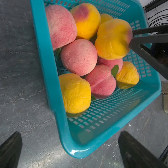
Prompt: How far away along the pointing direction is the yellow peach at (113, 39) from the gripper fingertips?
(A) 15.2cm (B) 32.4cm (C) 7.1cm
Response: A

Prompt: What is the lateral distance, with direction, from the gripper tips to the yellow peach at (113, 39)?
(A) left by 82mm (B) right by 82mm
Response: B

